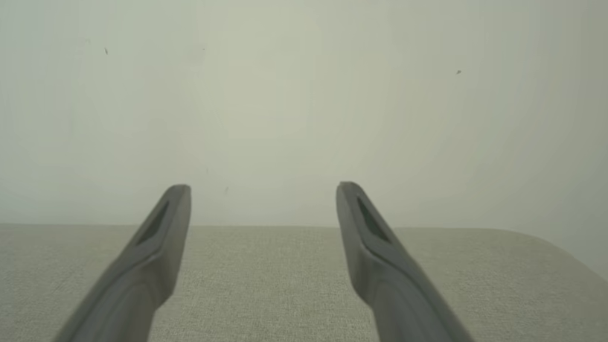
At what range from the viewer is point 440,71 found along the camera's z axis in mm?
595

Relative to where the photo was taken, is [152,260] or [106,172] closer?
[152,260]

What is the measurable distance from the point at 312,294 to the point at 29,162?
2.014 ft

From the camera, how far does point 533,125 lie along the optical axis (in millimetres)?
618

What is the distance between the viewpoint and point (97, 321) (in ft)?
0.214

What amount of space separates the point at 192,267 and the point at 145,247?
33.6cm

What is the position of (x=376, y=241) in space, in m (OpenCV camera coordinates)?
(0.017, 0.017, 0.089)

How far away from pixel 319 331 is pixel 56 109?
601 mm

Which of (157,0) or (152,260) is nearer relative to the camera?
(152,260)

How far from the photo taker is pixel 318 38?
583 millimetres

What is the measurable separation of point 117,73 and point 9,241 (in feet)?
1.017

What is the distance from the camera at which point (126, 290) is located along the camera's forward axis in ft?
0.241

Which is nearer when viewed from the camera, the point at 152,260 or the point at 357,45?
the point at 152,260

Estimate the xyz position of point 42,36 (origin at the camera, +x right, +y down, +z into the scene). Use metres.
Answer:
(-0.438, -0.226, 0.583)

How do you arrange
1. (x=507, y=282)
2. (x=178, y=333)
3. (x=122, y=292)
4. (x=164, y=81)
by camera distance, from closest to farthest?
1. (x=122, y=292)
2. (x=178, y=333)
3. (x=507, y=282)
4. (x=164, y=81)

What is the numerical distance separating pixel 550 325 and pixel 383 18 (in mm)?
454

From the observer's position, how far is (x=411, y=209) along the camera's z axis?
0.662 meters

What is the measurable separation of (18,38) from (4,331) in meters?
0.518

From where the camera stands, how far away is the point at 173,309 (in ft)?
1.069

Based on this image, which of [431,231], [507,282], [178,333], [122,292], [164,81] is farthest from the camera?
[164,81]

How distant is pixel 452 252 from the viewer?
45.7 cm

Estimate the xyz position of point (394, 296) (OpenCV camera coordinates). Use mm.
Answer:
(18, 26, 75)

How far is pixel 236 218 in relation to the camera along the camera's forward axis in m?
0.672
